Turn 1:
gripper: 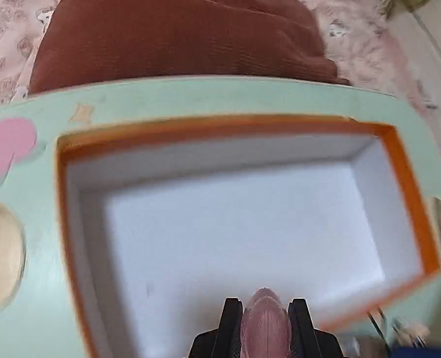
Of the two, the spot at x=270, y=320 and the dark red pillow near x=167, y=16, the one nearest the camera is the spot at x=270, y=320.
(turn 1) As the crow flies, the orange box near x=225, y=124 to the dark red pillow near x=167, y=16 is 14.4 centimeters.
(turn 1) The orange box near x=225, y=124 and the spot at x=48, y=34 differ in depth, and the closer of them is the orange box near x=225, y=124.
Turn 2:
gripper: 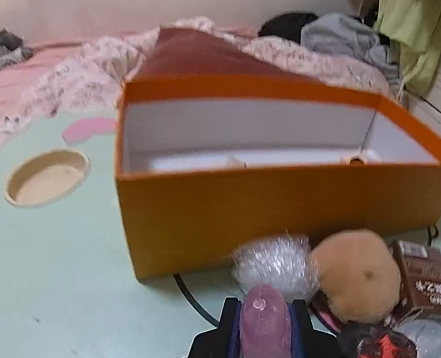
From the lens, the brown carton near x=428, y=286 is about 13.5 centimeters away.
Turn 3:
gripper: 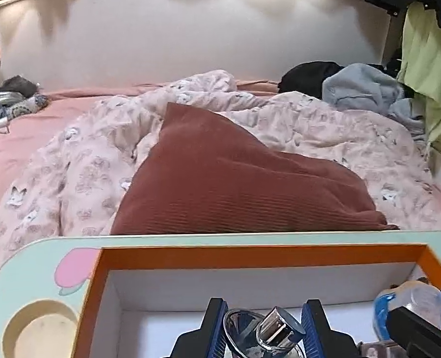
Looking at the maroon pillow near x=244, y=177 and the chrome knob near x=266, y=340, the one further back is the maroon pillow.
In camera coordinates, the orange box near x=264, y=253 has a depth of 19.0 centimeters.
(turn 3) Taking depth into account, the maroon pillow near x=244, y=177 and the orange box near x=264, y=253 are 14.5 centimeters apart.
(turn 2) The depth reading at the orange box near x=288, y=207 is 14.8 centimeters.
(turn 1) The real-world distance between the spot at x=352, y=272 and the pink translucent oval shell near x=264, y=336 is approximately 14.8 centimeters.
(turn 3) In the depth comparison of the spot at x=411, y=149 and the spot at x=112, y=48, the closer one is the spot at x=411, y=149.
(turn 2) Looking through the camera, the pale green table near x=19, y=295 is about 13.7 centimeters away.
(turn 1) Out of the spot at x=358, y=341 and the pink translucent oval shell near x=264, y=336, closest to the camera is the pink translucent oval shell near x=264, y=336.
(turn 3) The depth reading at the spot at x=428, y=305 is 12.5 centimeters.
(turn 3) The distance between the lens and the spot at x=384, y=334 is 18.0 centimeters.
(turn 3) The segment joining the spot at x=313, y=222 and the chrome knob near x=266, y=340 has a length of 22.7 centimeters.
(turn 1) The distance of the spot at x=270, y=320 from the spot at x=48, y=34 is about 32.2 centimeters.
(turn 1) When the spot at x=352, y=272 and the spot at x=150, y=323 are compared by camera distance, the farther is the spot at x=352, y=272.
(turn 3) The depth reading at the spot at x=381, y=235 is 31.1 centimeters.
